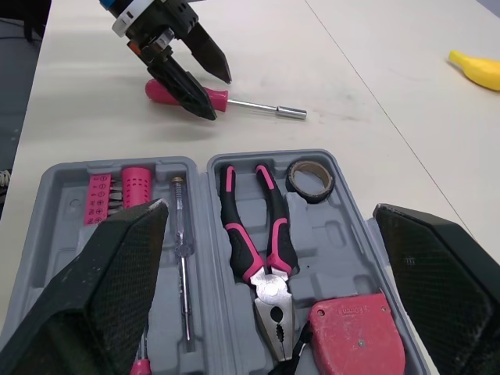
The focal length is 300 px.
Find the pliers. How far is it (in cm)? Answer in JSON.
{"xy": [275, 314], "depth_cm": 19.9}
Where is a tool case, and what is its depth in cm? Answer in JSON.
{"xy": [342, 257], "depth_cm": 23.5}
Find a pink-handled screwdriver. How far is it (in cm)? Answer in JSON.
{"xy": [157, 93], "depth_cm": 31.7}
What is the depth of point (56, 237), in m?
0.221
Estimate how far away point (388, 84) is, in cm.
41.2
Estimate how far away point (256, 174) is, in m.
0.268
